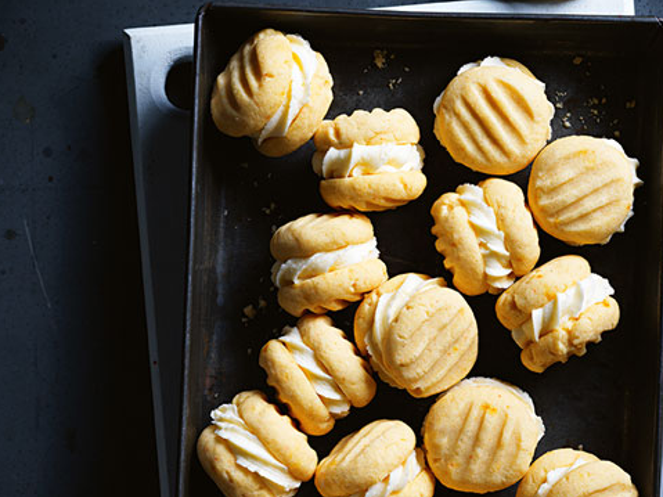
**Distance from the surface at x=377, y=147 to the melting moments biscuit @ x=273, y=93? (in centimeters) Round it. Just the number.**
5

**Distance from the surface at x=158, y=445 to the surface at x=61, y=393? (in centimeters) Round it. Just the number.**
6

**Is the separation between the melting moments biscuit @ x=273, y=93 and the camera under 120 centimeters? (yes/no)**
yes

**Which is the far one, the surface at x=61, y=393 or the surface at x=377, y=147?**
surface at x=61, y=393

**From the camera's point of view, is the surface at x=158, y=445 more than 140 centimeters away? (yes/no)**
no

